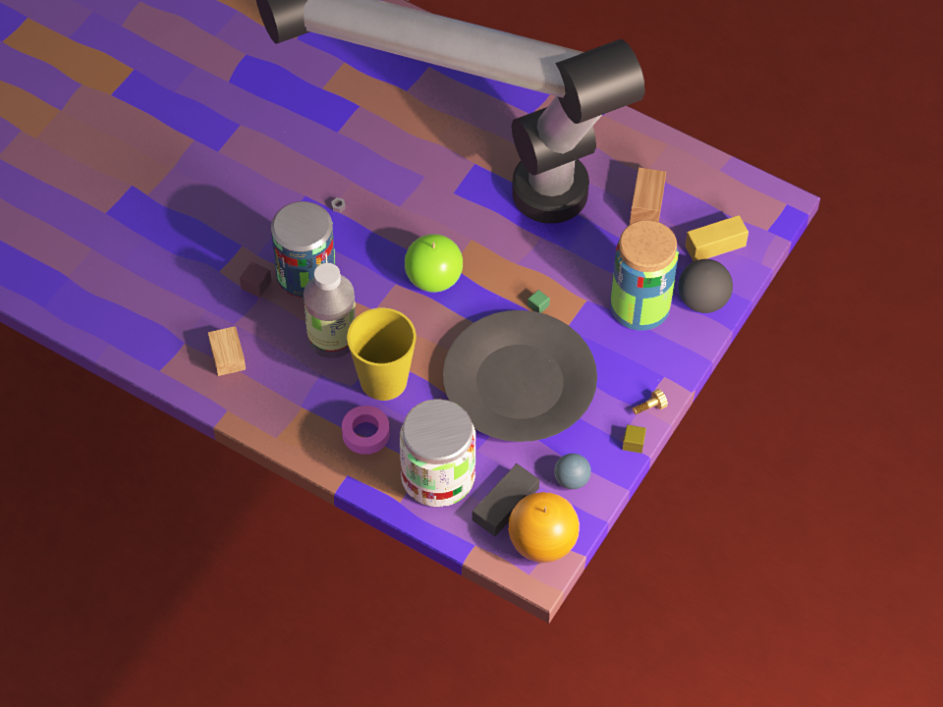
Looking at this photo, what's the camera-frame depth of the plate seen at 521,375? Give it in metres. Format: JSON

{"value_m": 2.79}

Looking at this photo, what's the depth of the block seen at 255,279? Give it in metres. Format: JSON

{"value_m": 2.83}

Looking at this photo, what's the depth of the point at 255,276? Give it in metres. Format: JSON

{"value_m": 2.84}

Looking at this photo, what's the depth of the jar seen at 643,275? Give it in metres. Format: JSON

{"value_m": 2.73}

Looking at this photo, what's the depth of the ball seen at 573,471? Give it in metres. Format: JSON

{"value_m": 2.68}

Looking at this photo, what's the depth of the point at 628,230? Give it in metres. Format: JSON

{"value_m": 2.74}

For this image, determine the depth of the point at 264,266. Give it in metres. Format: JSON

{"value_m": 2.88}

